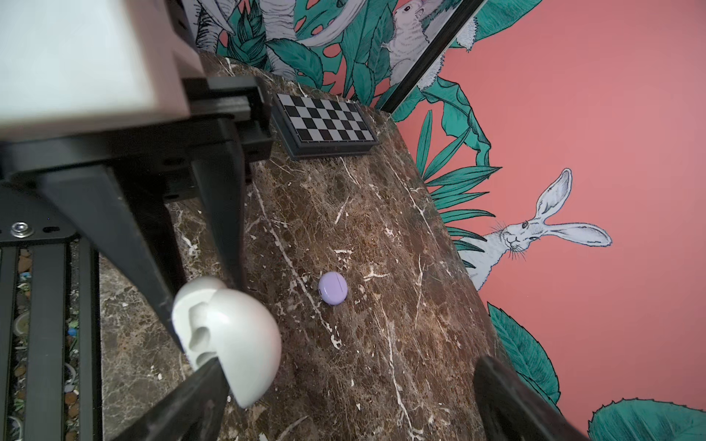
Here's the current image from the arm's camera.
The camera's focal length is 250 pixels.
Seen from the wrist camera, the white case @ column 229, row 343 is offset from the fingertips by 0.044 m to the left.
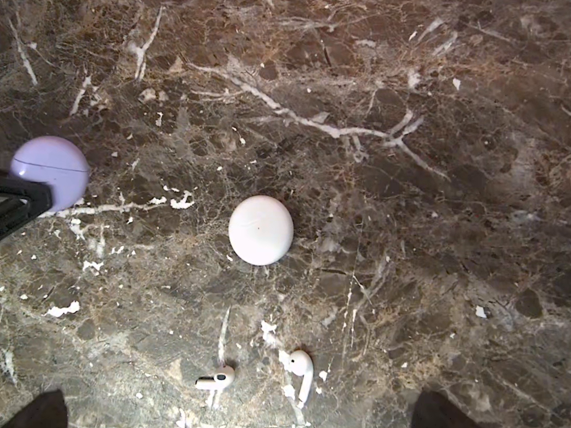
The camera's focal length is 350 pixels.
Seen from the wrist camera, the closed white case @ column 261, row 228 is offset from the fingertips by 0.017 m to the right.
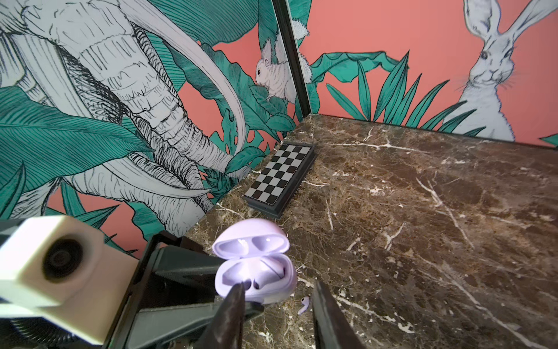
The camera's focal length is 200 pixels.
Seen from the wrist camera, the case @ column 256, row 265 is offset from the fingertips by 0.012 m to the left.
